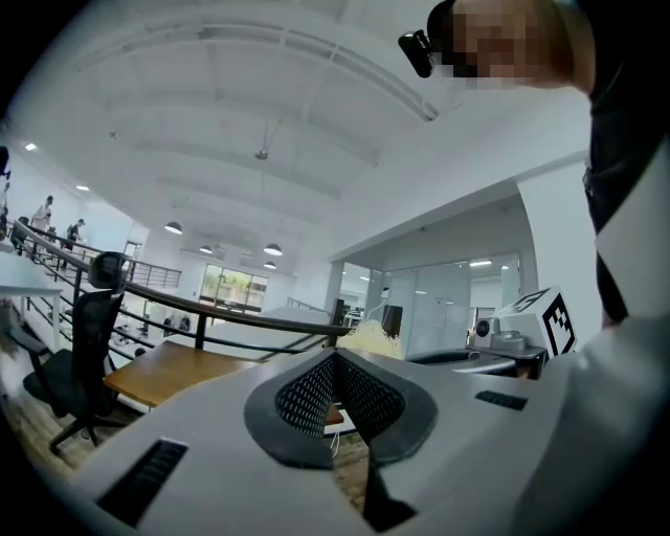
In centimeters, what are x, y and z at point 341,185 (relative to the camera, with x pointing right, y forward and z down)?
(20.9, 334.4, -190.6)

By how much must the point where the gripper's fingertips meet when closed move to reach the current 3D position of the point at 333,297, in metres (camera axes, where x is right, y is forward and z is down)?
(0.012, 3.922, 0.683)

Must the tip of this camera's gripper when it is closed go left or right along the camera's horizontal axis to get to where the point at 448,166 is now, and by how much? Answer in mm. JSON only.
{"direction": "right", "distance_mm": 1102}

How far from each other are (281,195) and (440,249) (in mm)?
4065

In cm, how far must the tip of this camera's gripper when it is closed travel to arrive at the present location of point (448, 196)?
160.2

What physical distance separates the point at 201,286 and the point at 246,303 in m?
2.30

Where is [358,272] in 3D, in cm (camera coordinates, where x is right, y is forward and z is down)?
(80.8, 487.9, 10.4)

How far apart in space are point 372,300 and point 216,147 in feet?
18.32

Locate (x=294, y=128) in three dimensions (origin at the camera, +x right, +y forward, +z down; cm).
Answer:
(-61.9, 203.7, -231.2)

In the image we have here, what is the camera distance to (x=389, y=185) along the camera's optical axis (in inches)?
78.51

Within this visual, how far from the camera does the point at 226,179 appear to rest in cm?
344.1

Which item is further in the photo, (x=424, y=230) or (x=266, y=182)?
(x=266, y=182)

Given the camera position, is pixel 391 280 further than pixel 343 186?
Yes

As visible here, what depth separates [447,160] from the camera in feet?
3.81

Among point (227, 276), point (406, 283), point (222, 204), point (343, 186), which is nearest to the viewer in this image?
point (343, 186)

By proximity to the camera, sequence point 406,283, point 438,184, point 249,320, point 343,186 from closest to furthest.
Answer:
point 249,320 < point 438,184 < point 343,186 < point 406,283

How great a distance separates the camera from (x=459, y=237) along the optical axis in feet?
7.60

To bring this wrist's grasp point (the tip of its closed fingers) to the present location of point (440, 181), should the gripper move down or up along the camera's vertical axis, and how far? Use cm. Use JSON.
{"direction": "up", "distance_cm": 90.0}

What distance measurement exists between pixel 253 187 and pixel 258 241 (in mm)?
3348

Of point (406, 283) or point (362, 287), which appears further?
point (362, 287)

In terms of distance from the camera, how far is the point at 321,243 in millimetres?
4407

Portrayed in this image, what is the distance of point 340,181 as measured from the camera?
10.533ft

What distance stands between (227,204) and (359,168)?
431.7 cm

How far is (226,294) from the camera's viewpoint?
635.1 cm

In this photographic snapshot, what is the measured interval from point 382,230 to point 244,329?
2551mm

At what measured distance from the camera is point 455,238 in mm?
2373

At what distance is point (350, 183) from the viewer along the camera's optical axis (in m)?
3.21
